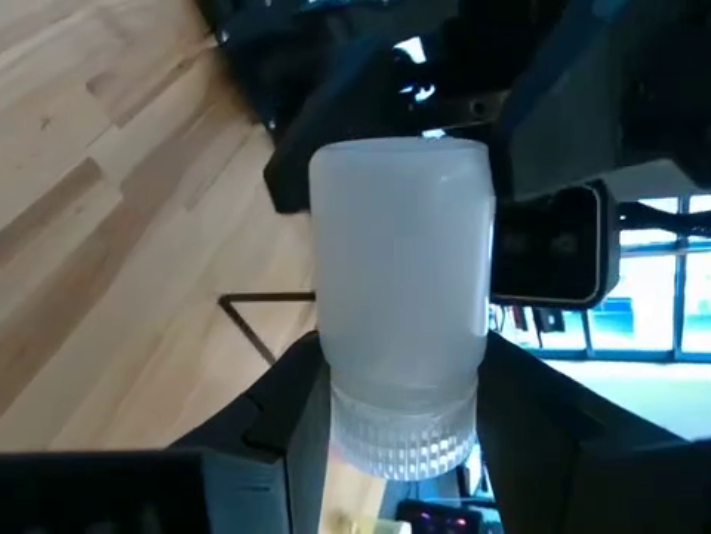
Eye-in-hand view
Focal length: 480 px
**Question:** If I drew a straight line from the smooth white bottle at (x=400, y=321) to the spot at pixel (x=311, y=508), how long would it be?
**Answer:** About 3.5 centimetres.

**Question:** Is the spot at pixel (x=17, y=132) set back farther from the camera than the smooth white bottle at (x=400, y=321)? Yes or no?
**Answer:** Yes.

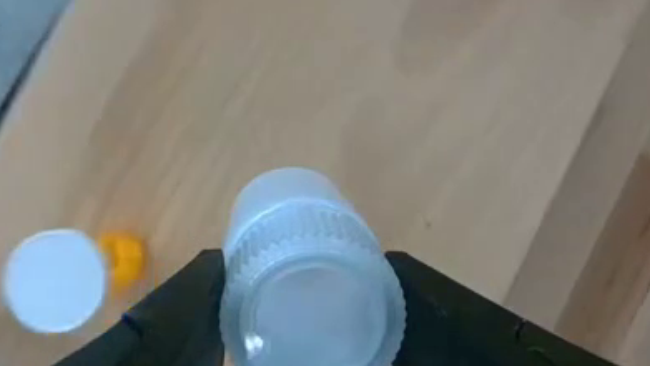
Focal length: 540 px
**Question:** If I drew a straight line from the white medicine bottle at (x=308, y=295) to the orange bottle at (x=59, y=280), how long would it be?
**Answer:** About 7.9 centimetres.

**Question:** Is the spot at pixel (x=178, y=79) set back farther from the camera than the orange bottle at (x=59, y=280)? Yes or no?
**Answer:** Yes.

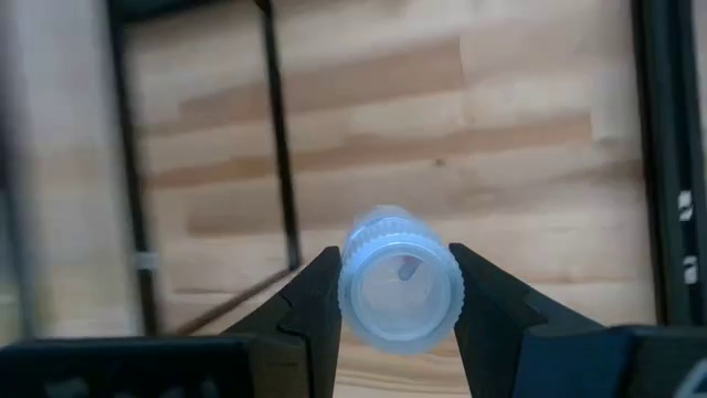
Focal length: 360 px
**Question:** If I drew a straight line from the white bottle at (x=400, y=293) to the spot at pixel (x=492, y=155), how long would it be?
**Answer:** About 18.1 centimetres.

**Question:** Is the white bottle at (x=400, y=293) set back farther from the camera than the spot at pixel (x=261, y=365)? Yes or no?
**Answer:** Yes.

